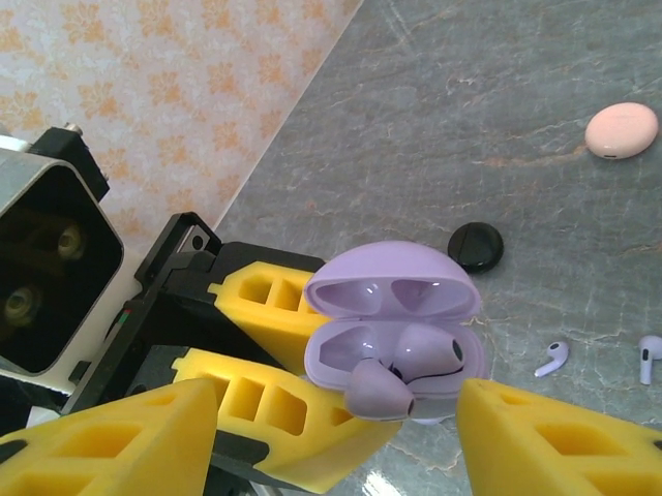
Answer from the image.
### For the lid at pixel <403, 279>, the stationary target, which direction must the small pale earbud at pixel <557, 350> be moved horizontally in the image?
Left.

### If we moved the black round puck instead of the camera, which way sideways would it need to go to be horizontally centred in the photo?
Left.

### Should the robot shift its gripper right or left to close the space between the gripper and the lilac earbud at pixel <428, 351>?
Right.

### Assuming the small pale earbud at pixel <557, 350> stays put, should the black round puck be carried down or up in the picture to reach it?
Down.

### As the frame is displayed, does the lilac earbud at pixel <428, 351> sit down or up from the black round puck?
Down.

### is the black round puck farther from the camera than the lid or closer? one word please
Farther.

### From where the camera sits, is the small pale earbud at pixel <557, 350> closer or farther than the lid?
Farther.

